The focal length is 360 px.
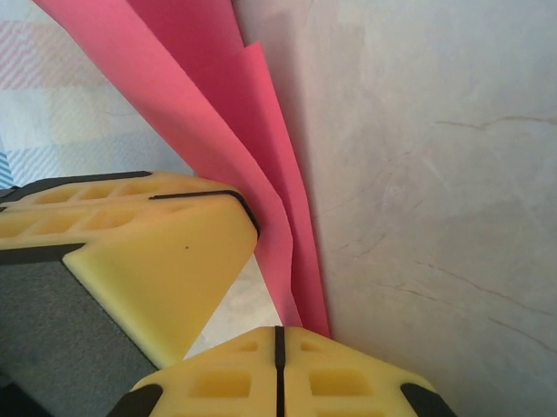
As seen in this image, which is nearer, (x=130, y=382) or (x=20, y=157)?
(x=130, y=382)

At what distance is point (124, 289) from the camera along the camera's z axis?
0.069m

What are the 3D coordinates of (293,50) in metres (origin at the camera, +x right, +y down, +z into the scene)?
(0.003, -0.033, 0.074)

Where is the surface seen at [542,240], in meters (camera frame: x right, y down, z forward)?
(0.038, 0.005, 0.051)

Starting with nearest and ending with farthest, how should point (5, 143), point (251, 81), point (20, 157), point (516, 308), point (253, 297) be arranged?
1. point (516, 308)
2. point (251, 81)
3. point (253, 297)
4. point (20, 157)
5. point (5, 143)

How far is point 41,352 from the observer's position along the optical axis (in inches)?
2.89

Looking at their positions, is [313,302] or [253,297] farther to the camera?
[253,297]

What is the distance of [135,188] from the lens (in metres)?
0.100

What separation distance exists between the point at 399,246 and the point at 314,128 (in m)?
0.030

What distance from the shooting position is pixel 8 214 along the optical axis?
0.086m

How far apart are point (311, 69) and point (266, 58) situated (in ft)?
0.045

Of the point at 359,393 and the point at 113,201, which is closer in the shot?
the point at 359,393

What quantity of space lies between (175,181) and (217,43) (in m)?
0.038

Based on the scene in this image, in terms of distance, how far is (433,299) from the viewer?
0.217ft

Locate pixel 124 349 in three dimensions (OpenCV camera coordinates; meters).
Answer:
(-0.032, 0.030, 0.074)

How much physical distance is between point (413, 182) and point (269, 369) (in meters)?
0.043

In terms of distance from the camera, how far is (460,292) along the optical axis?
62 millimetres

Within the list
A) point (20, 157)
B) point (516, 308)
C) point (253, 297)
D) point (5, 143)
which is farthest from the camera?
point (5, 143)

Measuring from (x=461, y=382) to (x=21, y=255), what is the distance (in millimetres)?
87

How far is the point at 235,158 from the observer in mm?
83

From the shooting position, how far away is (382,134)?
6.5cm

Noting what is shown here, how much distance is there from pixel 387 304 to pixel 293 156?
37 millimetres

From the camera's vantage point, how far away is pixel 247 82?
78mm
